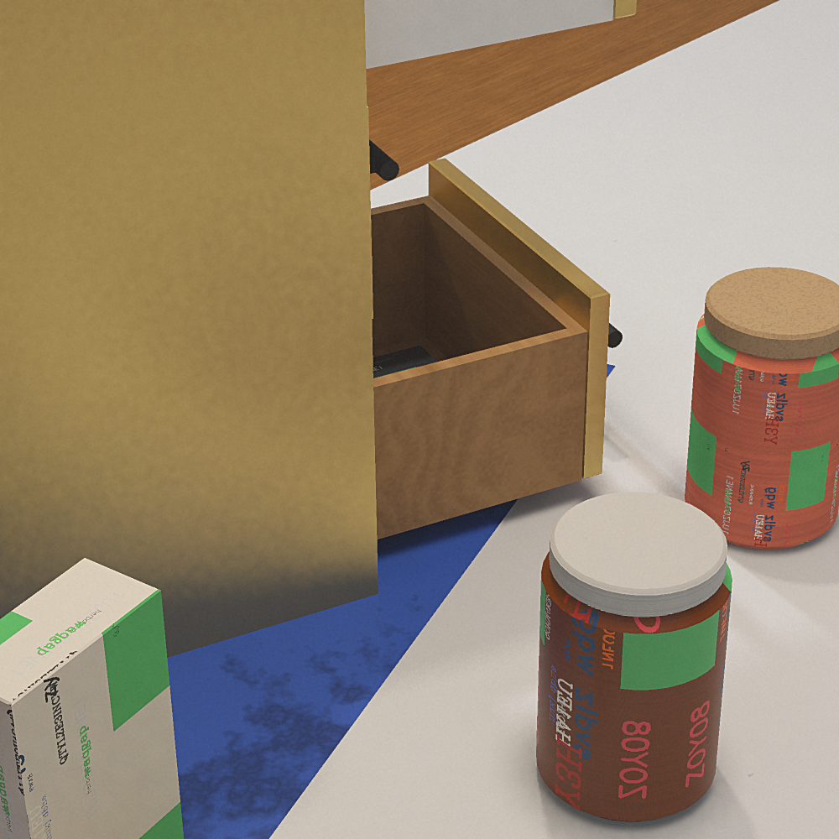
Q: Is it the point at column 764, row 537 or the point at column 701, row 305 that's farther from the camera?
A: the point at column 701, row 305
Q: how far is the jar @ column 767, row 408 from the point at column 294, row 477 in real life
A: roughly 24.9cm
Q: Which is closest to the camera between the point at column 150, row 14 and the jar @ column 767, row 408?
A: the point at column 150, row 14
Q: Quick check: how far is the point at column 764, row 537 from the point at column 701, row 305?
A: roughly 28.2cm
Q: Guess how far the point at column 487, row 245 is from the lens.
A: roughly 120.3cm
Q: In this picture, how far from the camera is the point at column 88, row 182?
A: roughly 91.1cm
